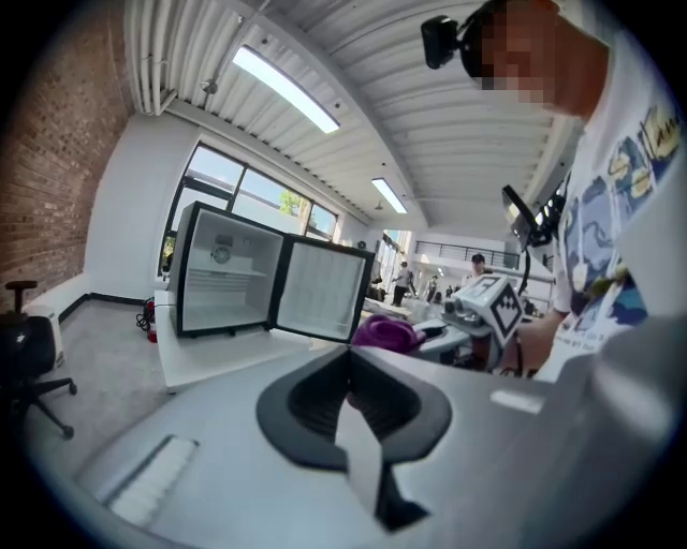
The range from the camera to point 369,324 is 6.5 inches.
Looking through the camera, point 201,286 is about 22.4 inches away.
A string stretched from point 402,226 to point 230,360 would measure 169.3 inches.
The estimated distance from point 201,286 to point 362,287 is 28.6 inches.
